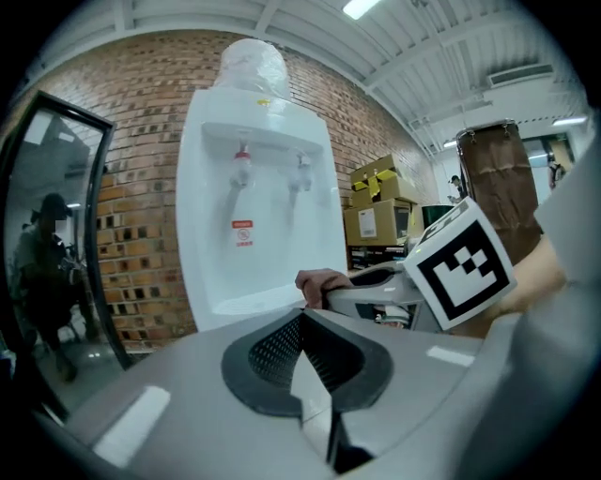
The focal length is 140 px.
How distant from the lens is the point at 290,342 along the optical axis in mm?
84

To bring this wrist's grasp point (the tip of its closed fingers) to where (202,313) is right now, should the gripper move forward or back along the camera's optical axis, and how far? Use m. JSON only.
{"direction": "forward", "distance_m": 0.051}

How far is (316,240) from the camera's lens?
0.294 meters

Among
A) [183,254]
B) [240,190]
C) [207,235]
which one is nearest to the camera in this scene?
[183,254]

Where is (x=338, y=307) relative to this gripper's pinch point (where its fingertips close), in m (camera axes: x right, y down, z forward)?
(0.040, 0.029, 0.048)

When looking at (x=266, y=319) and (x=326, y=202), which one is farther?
(x=326, y=202)

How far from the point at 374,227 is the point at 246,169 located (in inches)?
27.41

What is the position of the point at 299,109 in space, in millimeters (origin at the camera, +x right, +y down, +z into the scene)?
(1, -287, 249)

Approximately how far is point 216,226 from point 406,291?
0.250 metres

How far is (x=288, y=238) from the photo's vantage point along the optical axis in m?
0.264

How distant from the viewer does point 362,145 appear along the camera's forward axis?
1076 millimetres

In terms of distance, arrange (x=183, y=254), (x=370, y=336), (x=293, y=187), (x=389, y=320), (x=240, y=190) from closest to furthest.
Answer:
(x=370, y=336)
(x=389, y=320)
(x=183, y=254)
(x=240, y=190)
(x=293, y=187)

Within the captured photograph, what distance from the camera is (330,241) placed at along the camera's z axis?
29.5 cm

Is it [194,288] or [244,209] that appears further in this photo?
[244,209]

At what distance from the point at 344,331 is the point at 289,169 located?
28.4cm

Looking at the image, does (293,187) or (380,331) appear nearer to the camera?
(380,331)

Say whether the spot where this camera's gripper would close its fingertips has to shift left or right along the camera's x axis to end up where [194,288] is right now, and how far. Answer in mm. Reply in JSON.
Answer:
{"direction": "left", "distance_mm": 147}

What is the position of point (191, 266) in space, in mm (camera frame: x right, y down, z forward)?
(-142, 37, 159)

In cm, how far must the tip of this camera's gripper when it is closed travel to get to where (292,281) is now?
15.6

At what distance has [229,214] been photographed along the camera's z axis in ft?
0.700

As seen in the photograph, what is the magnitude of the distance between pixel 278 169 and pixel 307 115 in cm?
15.4

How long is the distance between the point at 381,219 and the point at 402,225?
126 mm

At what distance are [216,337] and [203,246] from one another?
0.157 meters

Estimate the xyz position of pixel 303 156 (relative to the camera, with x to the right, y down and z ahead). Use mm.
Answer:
(9, -147, 231)

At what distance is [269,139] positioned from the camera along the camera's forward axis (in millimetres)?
234

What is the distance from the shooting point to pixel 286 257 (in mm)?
260

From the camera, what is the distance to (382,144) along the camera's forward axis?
4.294ft
